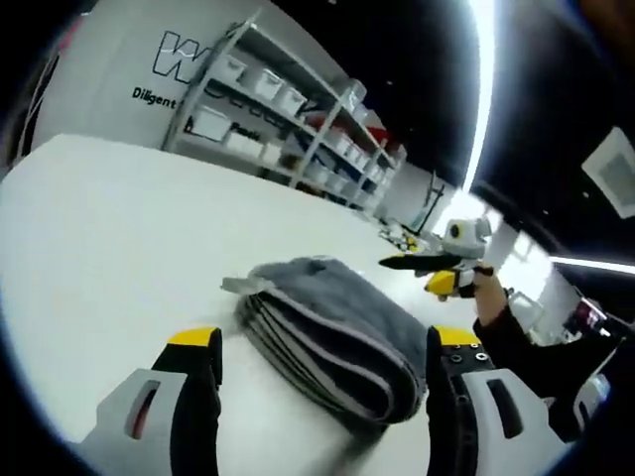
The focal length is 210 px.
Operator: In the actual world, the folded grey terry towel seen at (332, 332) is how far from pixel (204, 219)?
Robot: Roughly 275 millimetres
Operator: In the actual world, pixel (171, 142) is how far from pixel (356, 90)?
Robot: Roughly 2266 millimetres
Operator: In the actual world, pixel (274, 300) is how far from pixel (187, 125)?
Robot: Roughly 2116 millimetres
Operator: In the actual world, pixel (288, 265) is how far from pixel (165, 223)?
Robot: Roughly 187 millimetres
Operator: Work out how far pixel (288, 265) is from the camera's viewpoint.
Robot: Roughly 222 millimetres
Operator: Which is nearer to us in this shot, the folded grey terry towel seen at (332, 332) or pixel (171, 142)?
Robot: The folded grey terry towel seen at (332, 332)
